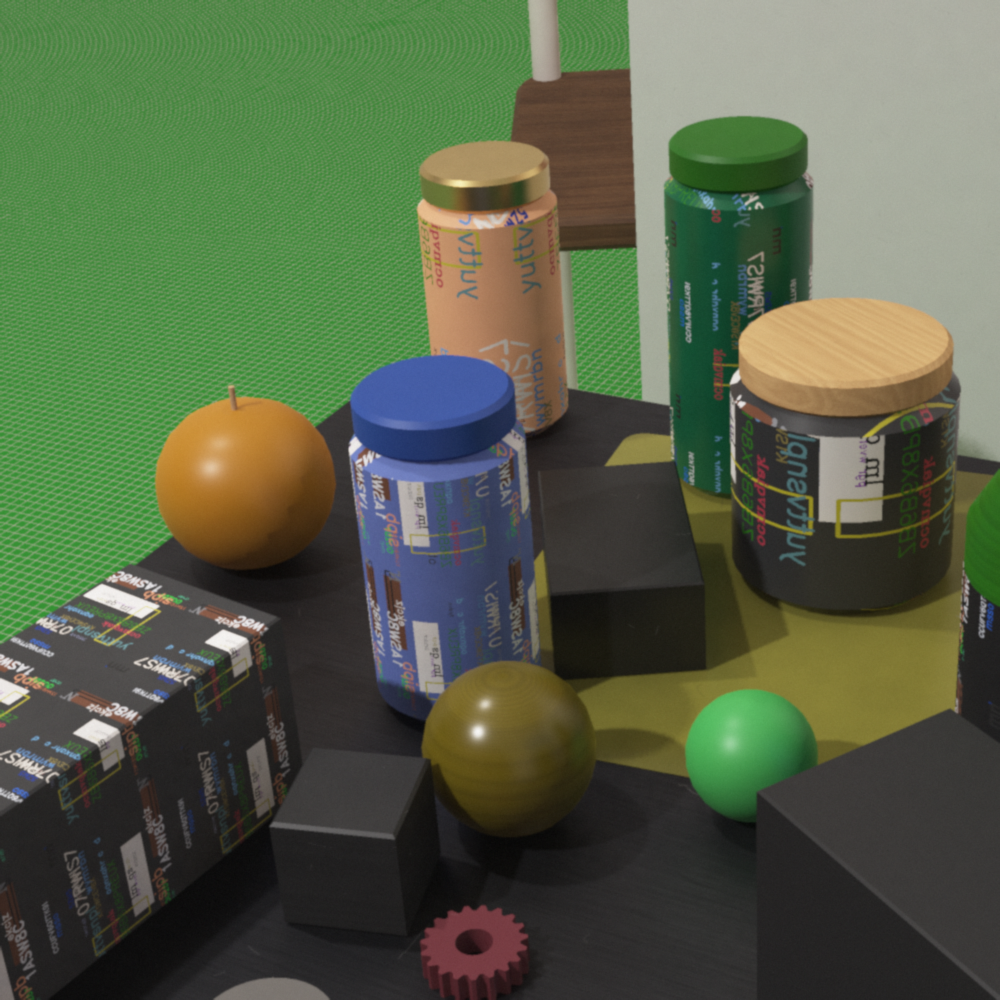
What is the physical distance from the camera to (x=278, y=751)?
2.054 feet

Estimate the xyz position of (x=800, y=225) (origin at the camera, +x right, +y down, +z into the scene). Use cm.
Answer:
(11.9, -10.9, 74.6)

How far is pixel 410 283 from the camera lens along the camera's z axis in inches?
103.53

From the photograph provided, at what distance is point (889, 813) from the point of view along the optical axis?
0.47 meters

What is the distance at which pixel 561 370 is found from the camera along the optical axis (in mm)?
862

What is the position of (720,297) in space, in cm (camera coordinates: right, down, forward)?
(8.8, -8.1, 75.2)

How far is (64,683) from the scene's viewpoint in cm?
58.4

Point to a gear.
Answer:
(480,968)

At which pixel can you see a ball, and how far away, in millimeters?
(509, 748), 582 millimeters

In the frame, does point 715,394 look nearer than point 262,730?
No

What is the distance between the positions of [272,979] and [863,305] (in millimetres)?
421

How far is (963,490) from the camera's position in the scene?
31.29 inches

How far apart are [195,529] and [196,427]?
41mm

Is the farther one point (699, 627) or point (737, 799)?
point (699, 627)

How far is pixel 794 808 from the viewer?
1.574ft

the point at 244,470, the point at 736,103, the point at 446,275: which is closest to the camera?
the point at 244,470

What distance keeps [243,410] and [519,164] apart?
169mm

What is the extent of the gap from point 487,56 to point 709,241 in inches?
116.80

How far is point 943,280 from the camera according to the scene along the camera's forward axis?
1.12 metres
